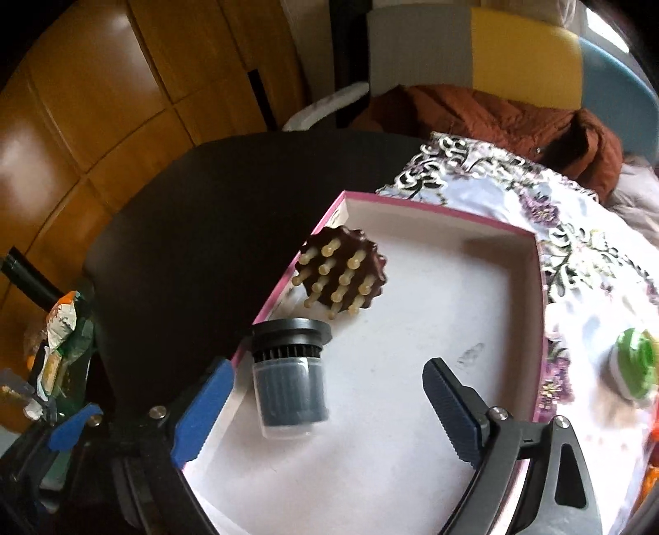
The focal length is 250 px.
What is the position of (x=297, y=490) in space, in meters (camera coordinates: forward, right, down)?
(0.126, -0.020, 0.132)

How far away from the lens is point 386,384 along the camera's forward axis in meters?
0.157

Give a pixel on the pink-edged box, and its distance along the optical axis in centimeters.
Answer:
(412, 210), 21.2 centimeters

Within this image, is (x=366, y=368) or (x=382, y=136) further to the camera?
(x=382, y=136)

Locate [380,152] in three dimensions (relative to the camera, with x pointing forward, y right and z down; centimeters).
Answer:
(32.5, 7.7, -19.7)

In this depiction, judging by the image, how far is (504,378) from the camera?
5.35 inches

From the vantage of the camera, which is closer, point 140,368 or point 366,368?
point 366,368

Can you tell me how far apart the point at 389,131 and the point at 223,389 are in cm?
69.8

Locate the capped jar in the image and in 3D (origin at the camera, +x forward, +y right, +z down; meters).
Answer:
(288, 379), at (0.132, -0.022, 0.050)

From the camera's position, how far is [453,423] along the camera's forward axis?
0.251ft

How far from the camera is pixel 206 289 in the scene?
243 mm

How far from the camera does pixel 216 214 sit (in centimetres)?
32.1

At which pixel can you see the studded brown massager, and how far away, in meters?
(341, 273), 0.162 meters

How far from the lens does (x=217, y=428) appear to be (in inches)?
5.88

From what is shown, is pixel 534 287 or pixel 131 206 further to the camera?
pixel 131 206

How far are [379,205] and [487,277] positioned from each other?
117mm

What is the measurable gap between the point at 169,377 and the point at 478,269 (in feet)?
0.962

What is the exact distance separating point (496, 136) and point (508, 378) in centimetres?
53.1

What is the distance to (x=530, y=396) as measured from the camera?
0.106 metres

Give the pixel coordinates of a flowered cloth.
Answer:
(568, 231)

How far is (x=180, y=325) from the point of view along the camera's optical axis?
0.225 metres
